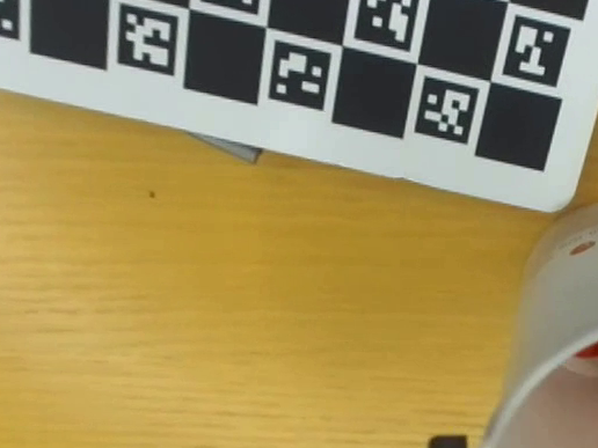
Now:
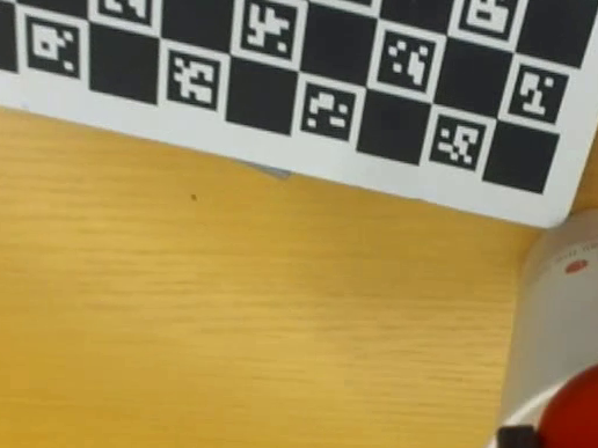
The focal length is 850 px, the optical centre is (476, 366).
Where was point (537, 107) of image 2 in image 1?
[535, 66]
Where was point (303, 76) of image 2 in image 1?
[271, 34]
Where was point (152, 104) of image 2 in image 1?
[101, 69]
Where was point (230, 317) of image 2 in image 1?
[191, 339]
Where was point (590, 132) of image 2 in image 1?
[595, 98]
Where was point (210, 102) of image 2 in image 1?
[166, 65]
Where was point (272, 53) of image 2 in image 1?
[237, 7]
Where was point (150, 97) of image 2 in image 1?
[98, 61]
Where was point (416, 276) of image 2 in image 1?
[402, 285]
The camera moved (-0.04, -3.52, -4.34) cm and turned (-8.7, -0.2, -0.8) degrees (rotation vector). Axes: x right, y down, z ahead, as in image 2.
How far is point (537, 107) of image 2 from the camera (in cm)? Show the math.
Match in image 1: (535, 66)
Lens distortion: small
Corrected for the turn = (535, 66) rotated by (8.7, 0.2, 0.8) degrees = (548, -88)
Disparity in y = -88 - 107 = -195 px
Pixels from centre = -88 - 366 = -454 px
Depth = (focal length · move down - pixels from centre · move ahead) / disparity = (850 · (-3.52) - (-454) · (-4.34)) / (-195) = (-2992 - 1970.36) / (-195) = -4962.36 / (-195) = 25.4 cm
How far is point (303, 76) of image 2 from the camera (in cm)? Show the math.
Match in image 1: (271, 34)
Lens distortion: small
Corrected for the turn = (271, 34) rotated by (8.7, 0.2, 0.8) degrees = (265, -128)
Disparity in y = -128 - 76 = -204 px
Pixels from centre = -128 - 366 = -494 px
Depth = (focal length · move down - pixels from centre · move ahead) / disparity = (850 · (-3.52) - (-494) · (-4.34)) / (-204) = (-2992 - 2143.96) / (-204) = -5135.96 / (-204) = 25.2 cm
